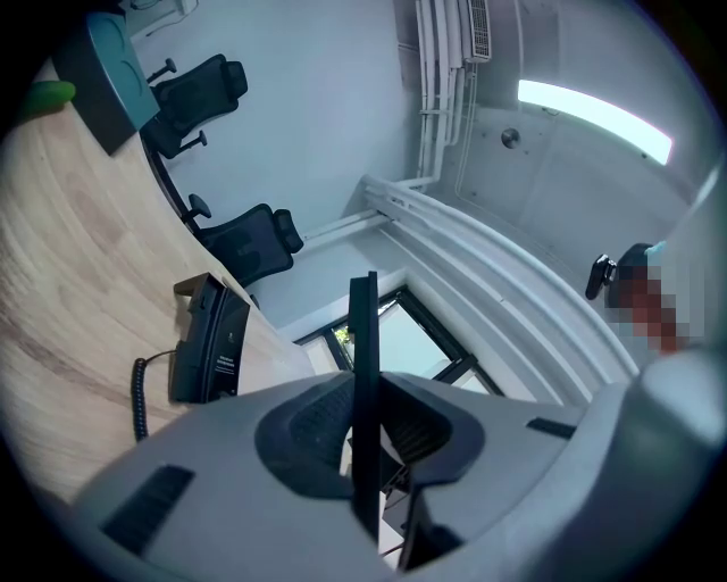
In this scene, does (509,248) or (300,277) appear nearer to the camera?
(509,248)

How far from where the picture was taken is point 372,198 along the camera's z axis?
1.821 m

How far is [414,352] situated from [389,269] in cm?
77.0

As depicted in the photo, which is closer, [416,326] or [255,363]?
[255,363]

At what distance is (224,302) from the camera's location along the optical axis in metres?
0.234

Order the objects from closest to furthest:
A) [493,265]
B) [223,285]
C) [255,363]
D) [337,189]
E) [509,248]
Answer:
[223,285]
[255,363]
[509,248]
[493,265]
[337,189]

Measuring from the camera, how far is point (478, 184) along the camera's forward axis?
172.1 cm

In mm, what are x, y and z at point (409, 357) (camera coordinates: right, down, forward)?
(397, 599, 1427)

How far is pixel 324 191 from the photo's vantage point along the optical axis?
168.3 centimetres

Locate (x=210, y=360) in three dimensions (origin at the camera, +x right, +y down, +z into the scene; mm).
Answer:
(-218, 102, 185)

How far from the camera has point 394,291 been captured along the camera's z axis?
1.614 m

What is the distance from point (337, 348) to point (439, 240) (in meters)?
1.181

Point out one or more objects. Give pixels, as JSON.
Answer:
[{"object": "handset", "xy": [365, 375]}, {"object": "coiled cord", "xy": [139, 401]}]

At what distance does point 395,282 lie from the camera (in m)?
1.555

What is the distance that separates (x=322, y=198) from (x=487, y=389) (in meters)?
2.356

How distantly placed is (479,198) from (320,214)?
1.997m

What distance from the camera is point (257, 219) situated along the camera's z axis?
3.303ft

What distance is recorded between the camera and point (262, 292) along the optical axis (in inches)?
58.37
